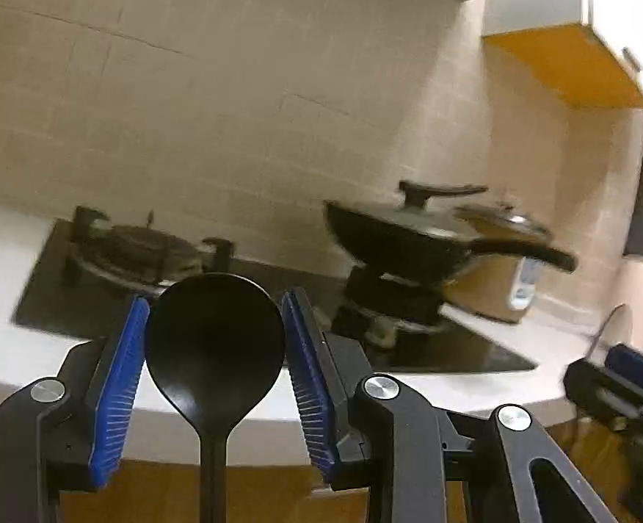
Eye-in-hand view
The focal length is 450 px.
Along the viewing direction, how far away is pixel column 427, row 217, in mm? Roughly 736 mm
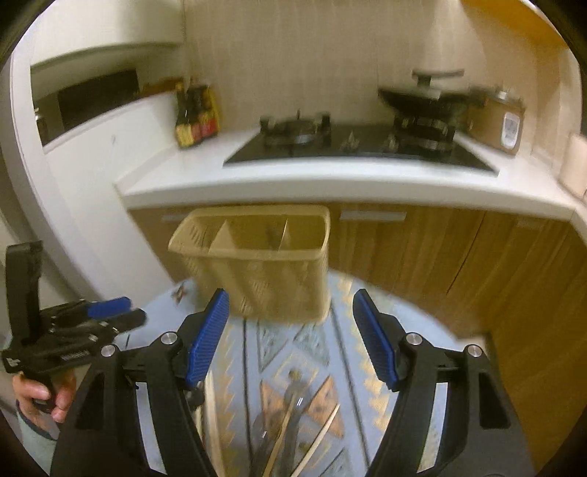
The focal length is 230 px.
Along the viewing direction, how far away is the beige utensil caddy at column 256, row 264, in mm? Roughly 231 mm
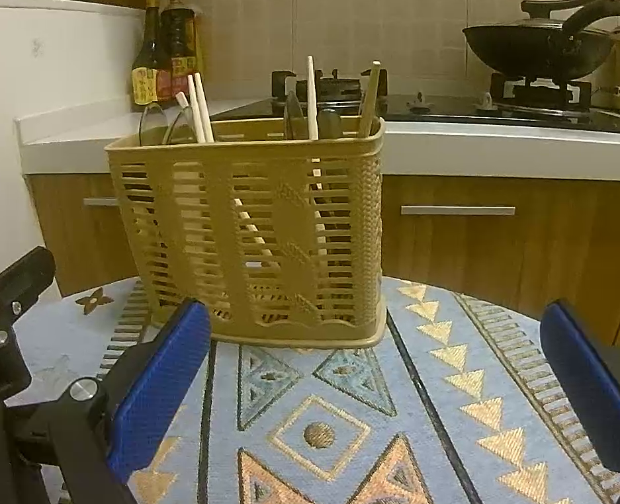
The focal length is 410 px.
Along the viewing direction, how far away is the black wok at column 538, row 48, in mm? Roughly 549 mm
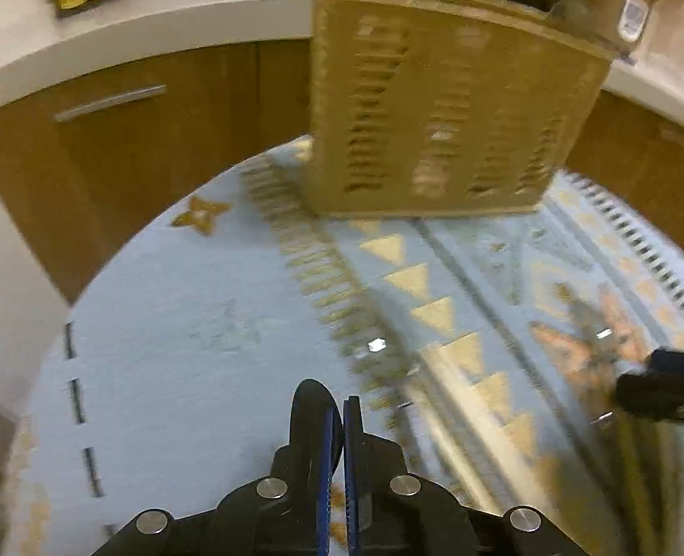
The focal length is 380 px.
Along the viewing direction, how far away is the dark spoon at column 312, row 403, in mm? Roughly 114 mm
